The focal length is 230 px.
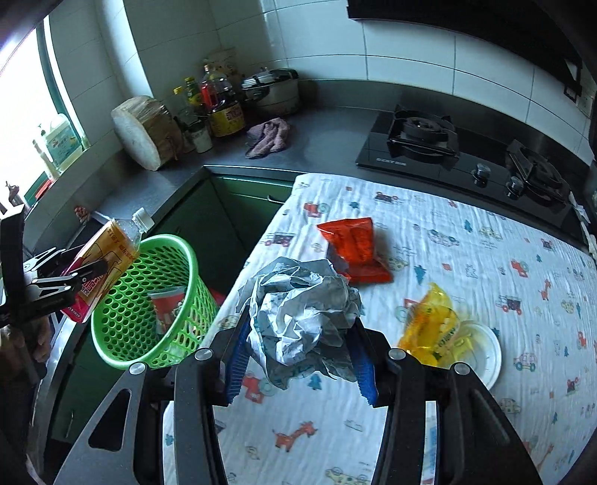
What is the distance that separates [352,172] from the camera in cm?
47.0

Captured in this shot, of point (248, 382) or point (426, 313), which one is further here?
point (248, 382)

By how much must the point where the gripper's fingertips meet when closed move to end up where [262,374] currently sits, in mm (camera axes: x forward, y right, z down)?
(109, -42, 102)

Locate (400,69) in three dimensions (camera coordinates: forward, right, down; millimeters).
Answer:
(560, 366, -661)

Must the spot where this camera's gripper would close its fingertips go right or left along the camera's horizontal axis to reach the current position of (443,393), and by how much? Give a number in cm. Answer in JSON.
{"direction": "right", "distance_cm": 4.9}

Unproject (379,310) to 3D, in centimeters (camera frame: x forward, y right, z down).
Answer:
(26.3, 10.0, 6.9)

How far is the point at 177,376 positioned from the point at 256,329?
3.7 cm

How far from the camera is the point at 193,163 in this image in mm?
643

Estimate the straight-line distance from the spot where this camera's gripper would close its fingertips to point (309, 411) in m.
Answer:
0.152

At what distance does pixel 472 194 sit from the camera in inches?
14.83

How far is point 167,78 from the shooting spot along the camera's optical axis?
1.883 feet

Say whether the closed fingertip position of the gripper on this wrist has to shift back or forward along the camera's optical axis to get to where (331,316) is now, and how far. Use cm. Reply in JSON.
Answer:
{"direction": "back", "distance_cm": 4.5}

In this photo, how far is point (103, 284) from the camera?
20.3cm

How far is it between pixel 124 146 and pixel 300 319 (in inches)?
41.59

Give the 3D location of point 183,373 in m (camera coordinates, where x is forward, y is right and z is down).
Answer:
(0.062, -0.038, 0.040)

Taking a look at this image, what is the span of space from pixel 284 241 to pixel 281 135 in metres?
0.379

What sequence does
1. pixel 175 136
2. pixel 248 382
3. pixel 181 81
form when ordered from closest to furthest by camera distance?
pixel 248 382 → pixel 175 136 → pixel 181 81

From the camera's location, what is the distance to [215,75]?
0.553m

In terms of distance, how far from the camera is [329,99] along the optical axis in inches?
30.04

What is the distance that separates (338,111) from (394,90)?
0.238m

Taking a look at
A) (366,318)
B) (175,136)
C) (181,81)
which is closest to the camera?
(366,318)

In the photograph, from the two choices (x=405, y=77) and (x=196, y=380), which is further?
(x=405, y=77)

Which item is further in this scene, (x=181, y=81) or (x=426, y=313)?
(x=181, y=81)

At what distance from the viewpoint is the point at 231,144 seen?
67.2 centimetres

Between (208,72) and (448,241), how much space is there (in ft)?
2.676

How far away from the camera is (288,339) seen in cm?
8.0

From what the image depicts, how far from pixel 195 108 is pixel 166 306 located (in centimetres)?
69.9
